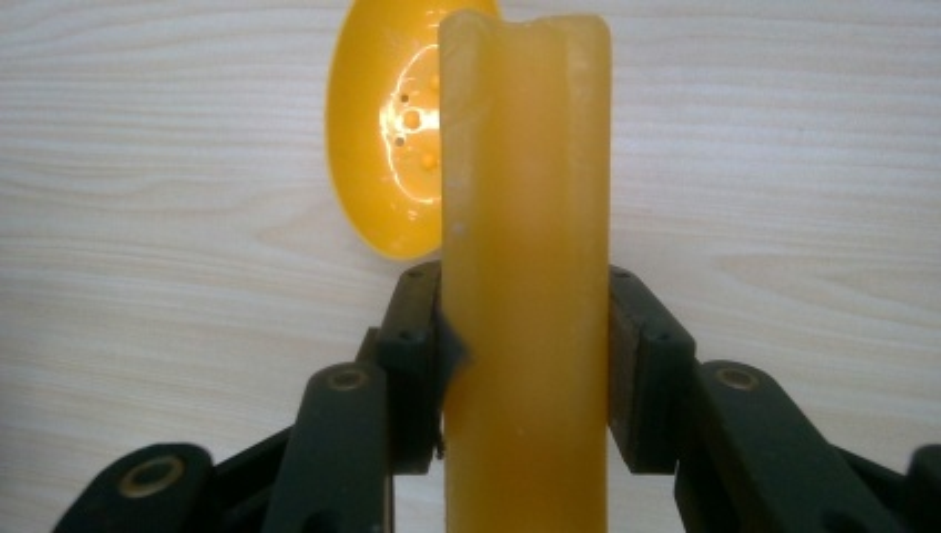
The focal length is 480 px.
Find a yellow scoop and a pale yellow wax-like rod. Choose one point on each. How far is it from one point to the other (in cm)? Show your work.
Yellow scoop: pixel (382, 143), depth ≈ 21.3 cm
Pale yellow wax-like rod: pixel (524, 72), depth ≈ 7.6 cm
Difference in the image plane ≈ 5.3 cm
Depth difference = 21.3 − 7.6 = 13.7 cm
Total distance = √(difference in the image plane² + depth difference²) = √(5.3² + 13.7²) = 14.7 cm
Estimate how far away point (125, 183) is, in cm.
27.9
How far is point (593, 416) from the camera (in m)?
0.084
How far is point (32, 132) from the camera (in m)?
0.287
